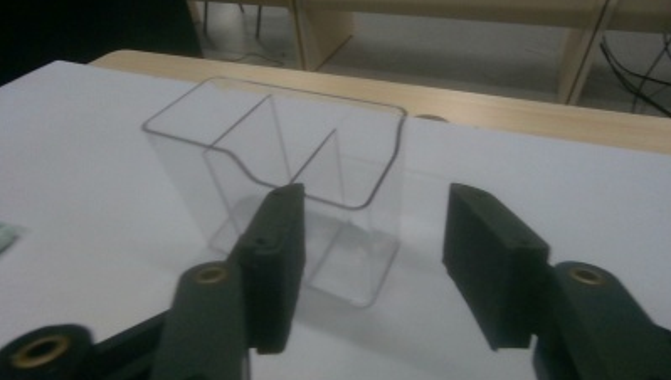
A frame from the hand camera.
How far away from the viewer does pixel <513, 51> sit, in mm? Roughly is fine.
1975 millimeters.
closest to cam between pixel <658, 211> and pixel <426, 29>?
Pixel <658, 211>.
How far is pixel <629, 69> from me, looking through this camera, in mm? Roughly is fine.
1572 millimeters.
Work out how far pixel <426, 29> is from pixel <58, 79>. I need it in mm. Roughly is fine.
2181 millimeters.
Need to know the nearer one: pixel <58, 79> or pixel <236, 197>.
Pixel <236, 197>.
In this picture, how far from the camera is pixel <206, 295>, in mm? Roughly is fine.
63 millimeters.
